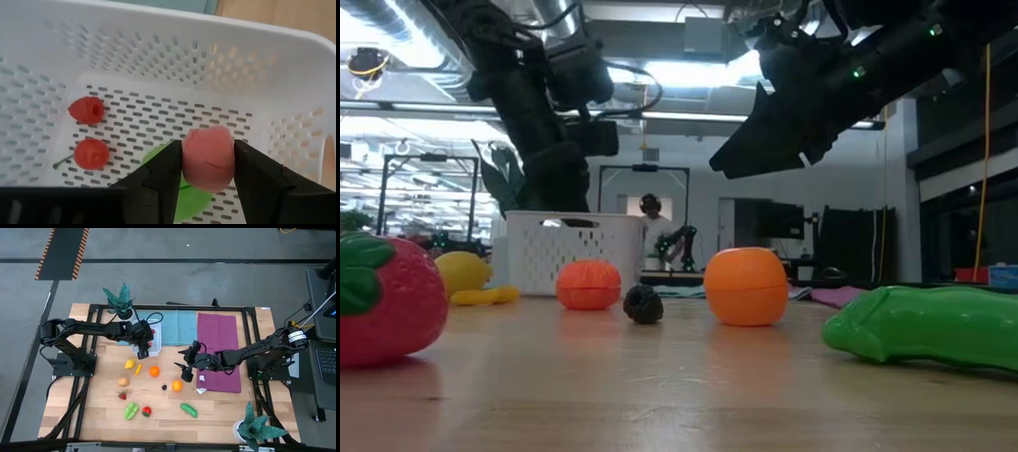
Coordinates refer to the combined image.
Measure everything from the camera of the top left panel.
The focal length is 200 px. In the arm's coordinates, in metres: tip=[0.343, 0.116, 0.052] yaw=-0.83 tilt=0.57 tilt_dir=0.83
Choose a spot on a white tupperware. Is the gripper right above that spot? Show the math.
White tupperware: pixel (312, 93)
Where the gripper would land: (208, 149)
Gap right in the image ≈ 0.058 m
Gap up in the image ≈ 0.029 m
Image right, in the arm's axes = (cos(yaw), sin(yaw)) = (cos(-0.83), sin(-0.83)) = (0.675, -0.738)
Image up, in the arm's axes = (-sin(yaw), cos(yaw)) = (0.738, 0.675)
Move = gap right * image right + gap up * image up = 0.058 * (0.675, -0.738) + 0.029 * (0.738, 0.675) = (0.061, -0.023) m
New position = tip + move = (0.343, 0.116) + (0.061, -0.023) = (0.404, 0.093) m
Distance to move = sqrt(0.061^2 + (-0.023)^2) = 0.065 m
Lined up (within 0.02 m)? 0.065 >= 0.02, so no
